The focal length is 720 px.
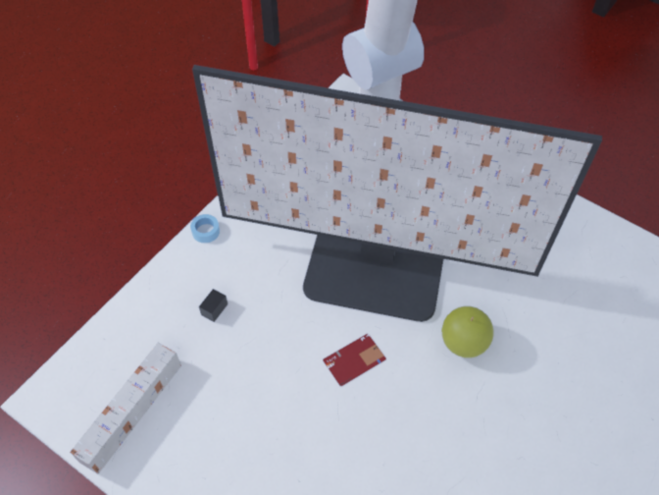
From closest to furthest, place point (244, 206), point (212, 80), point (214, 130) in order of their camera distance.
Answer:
point (212, 80), point (214, 130), point (244, 206)

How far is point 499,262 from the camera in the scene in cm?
111.2

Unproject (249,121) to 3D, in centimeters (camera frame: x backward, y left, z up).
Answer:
(-97.4, 10.7, 16.8)

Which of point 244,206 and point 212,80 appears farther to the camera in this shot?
point 244,206

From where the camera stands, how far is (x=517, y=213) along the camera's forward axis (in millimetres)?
1005

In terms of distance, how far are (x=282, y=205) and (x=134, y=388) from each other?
0.342m

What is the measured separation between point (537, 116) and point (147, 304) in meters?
1.584

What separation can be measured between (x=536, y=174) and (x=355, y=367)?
40.5 cm

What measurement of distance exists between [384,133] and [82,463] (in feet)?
1.997

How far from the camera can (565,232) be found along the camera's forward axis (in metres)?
1.257

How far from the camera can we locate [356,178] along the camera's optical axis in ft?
3.352

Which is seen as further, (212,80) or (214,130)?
(214,130)

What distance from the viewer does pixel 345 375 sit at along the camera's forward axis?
1106mm

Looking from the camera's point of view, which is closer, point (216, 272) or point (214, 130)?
point (214, 130)

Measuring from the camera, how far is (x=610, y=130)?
228.8 cm

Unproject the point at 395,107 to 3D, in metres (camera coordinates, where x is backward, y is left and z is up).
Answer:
(-0.892, -0.082, 0.173)

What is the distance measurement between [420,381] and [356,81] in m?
0.525

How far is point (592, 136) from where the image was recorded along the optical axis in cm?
86.0

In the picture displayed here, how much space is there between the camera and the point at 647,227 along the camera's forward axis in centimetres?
207.8

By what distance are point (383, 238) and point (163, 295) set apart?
36.9 centimetres

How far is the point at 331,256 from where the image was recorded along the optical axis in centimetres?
121.5

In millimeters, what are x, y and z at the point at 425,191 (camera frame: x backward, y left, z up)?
(-1010, -134, 79)

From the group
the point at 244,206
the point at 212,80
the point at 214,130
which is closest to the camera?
the point at 212,80
